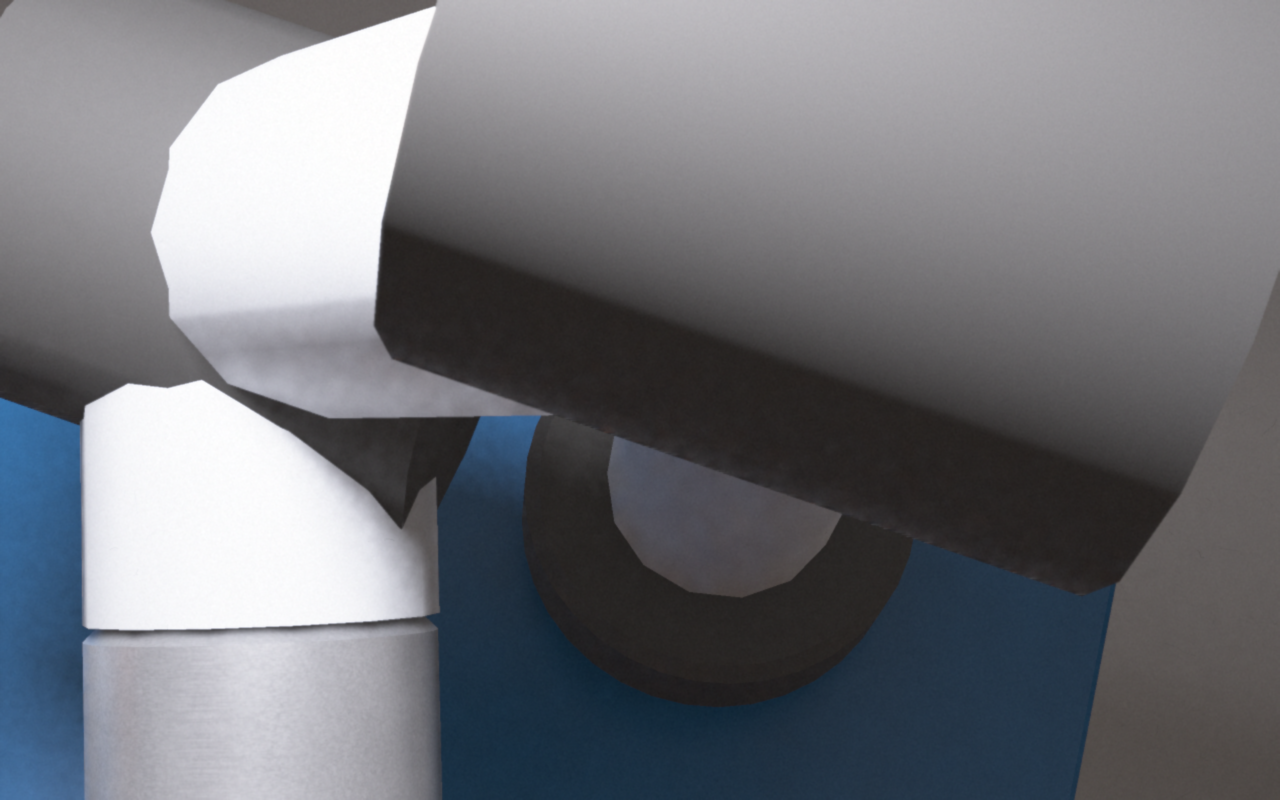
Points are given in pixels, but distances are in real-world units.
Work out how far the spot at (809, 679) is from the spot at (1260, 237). The distance is about 37.1 centimeters.
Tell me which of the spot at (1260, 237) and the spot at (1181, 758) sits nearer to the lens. The closer one is the spot at (1260, 237).
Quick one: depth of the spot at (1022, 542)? It's roughly 22.9 centimeters from the lens.
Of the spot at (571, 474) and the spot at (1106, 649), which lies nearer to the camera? Pretty sure it's the spot at (571, 474).
